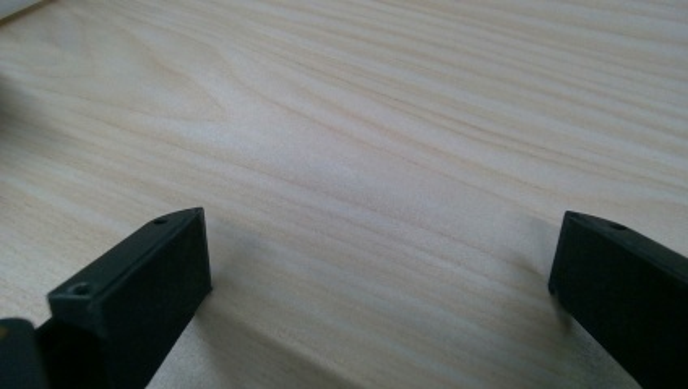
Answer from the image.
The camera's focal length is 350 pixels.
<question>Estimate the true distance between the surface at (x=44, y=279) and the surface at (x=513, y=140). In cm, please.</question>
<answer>Roughly 15.0cm.</answer>
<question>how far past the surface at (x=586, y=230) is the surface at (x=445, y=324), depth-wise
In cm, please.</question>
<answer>Estimated 2.1cm.</answer>
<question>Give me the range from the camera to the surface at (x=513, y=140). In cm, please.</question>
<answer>Close to 12.0cm.</answer>
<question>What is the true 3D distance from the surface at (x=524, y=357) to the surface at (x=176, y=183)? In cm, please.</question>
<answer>Estimated: 11.3cm.</answer>
